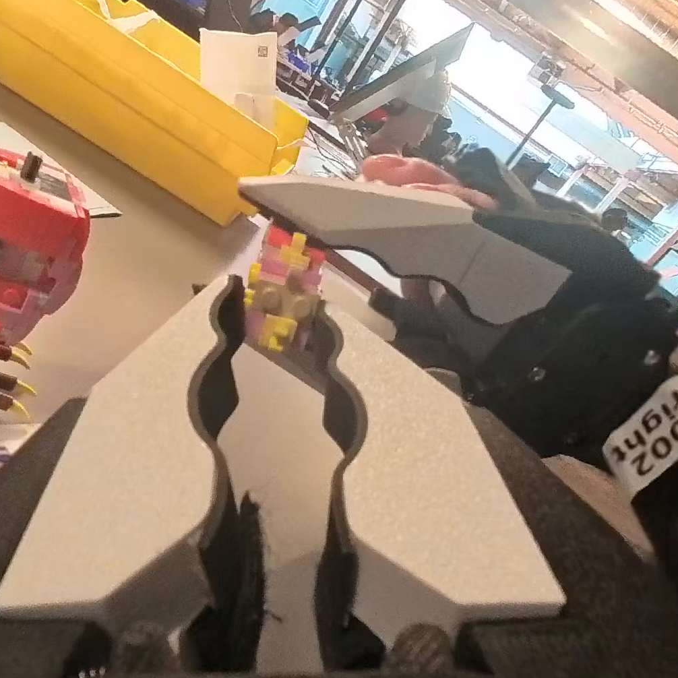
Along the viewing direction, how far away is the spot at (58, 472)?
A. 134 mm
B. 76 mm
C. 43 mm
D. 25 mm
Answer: B. 76 mm
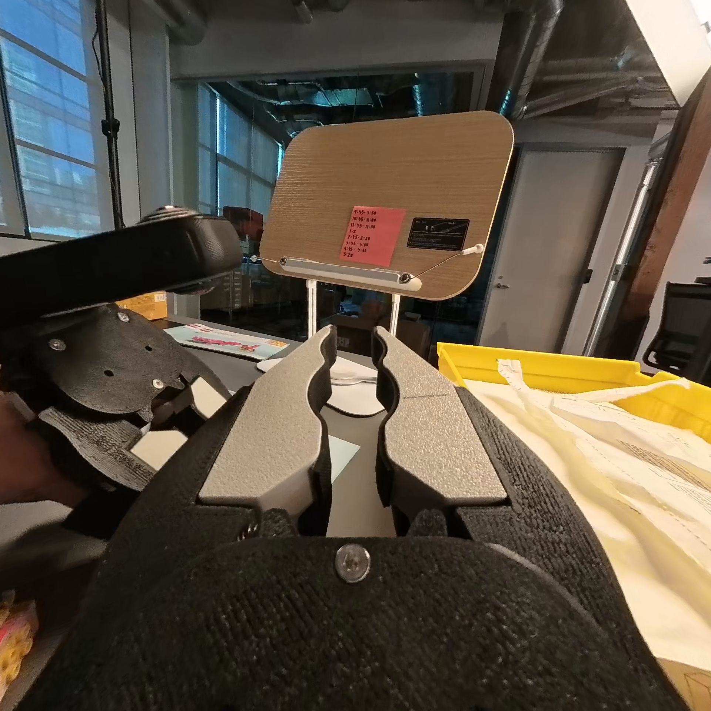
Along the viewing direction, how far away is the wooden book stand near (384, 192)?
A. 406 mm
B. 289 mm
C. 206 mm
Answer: A. 406 mm
